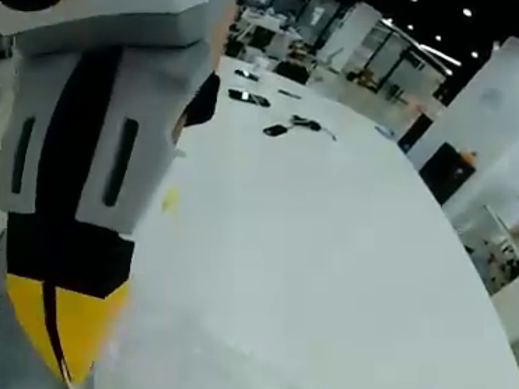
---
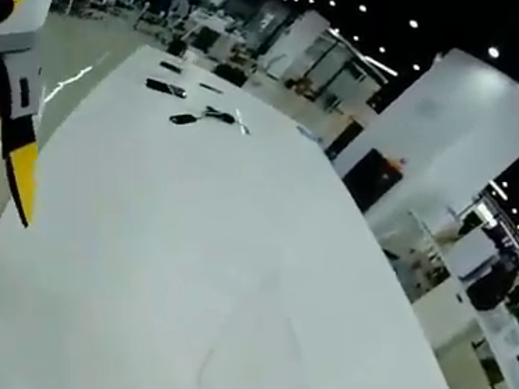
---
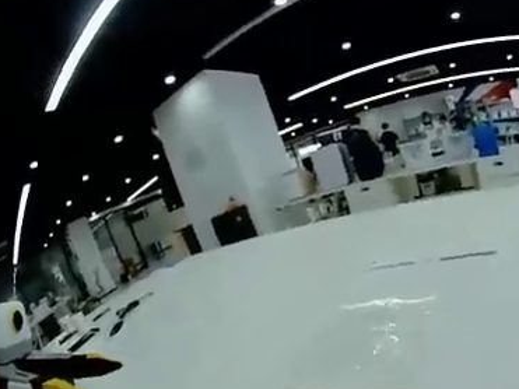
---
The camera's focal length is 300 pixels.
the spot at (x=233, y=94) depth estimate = 11.1 ft
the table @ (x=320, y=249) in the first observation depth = 2.0 ft
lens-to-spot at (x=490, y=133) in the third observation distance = 6.2 ft
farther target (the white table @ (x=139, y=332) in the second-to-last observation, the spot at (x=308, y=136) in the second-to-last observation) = The spot at (x=308, y=136) in the second-to-last observation
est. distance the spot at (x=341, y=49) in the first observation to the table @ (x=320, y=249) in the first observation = 18.7 ft
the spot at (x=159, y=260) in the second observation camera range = 1.5 ft
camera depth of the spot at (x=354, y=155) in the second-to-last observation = 10.3 ft
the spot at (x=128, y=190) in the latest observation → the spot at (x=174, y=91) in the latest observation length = 11.0 ft
